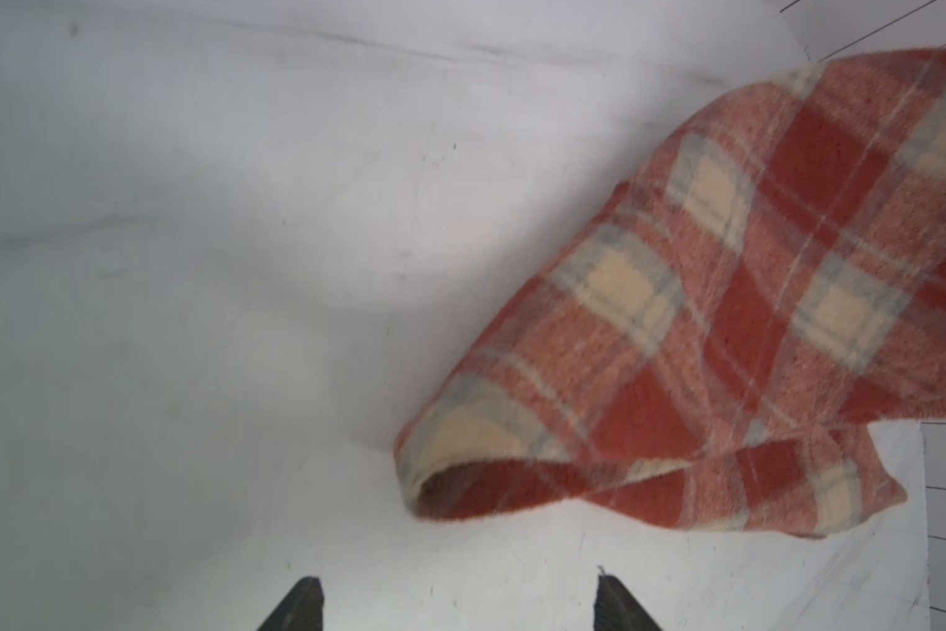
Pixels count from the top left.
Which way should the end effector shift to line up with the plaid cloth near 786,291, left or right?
right
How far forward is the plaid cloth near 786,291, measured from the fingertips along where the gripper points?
13.0 centimetres
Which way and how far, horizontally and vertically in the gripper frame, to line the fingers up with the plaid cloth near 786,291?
right 16.4 centimetres, up 2.3 centimetres
